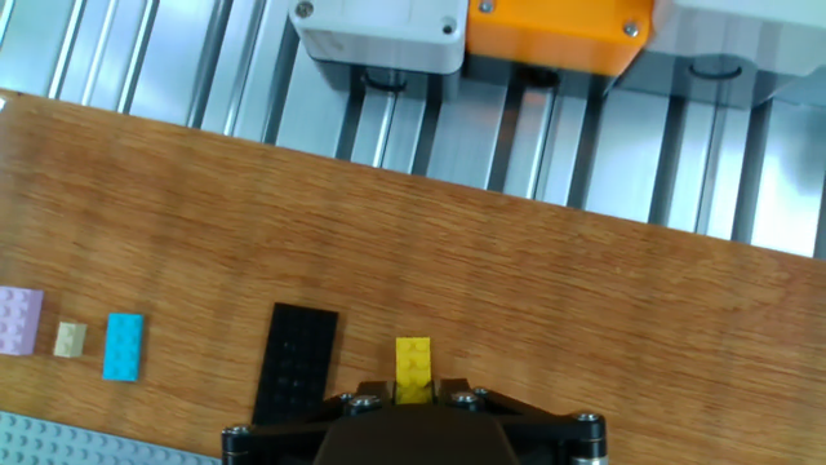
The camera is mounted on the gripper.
> How long is the blue block near (124, 333) at its longest point, in centimeters? Roughly is fine.
3 cm
> Estimate depth: the blue block near (124, 333). Report lengths in centimeters. Roughly is fine.
29 cm
